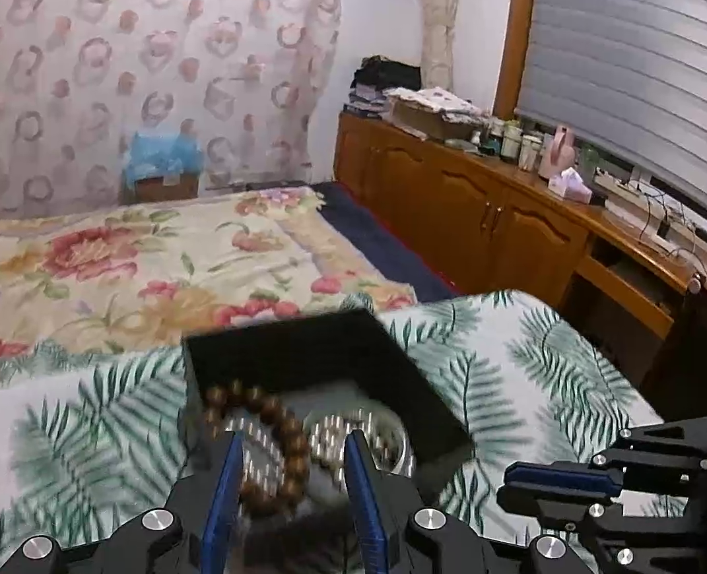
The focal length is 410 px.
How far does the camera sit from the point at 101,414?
22.0cm

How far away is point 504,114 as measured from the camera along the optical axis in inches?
70.64

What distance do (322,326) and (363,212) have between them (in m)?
1.142

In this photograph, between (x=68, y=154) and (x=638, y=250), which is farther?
(x=68, y=154)

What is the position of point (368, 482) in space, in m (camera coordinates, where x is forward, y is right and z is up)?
(0.090, 0.005, -0.047)

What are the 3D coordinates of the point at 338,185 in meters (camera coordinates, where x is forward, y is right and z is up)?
(1.541, -0.051, 0.393)

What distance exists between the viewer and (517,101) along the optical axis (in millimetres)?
1770

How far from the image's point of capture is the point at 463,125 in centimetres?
166.5

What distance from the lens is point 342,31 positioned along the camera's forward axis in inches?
75.30

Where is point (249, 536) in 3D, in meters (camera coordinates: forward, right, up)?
(0.136, -0.040, -0.100)

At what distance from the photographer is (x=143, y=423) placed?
0.223m

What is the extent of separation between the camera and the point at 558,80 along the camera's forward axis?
5.082ft

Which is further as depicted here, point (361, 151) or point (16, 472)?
point (361, 151)

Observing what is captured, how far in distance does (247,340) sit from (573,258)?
1.280 metres

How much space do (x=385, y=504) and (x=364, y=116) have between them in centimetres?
223.9

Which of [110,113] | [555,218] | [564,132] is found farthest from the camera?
[110,113]

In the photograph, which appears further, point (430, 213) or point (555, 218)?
point (430, 213)

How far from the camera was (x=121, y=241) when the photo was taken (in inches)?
38.72

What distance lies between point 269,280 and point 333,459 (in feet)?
2.437

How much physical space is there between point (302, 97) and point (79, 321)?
171.6cm

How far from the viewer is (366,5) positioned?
1.877 metres

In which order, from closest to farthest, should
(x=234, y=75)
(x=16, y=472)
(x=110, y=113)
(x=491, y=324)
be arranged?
(x=16, y=472) < (x=491, y=324) < (x=110, y=113) < (x=234, y=75)

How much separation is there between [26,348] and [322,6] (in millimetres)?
2049
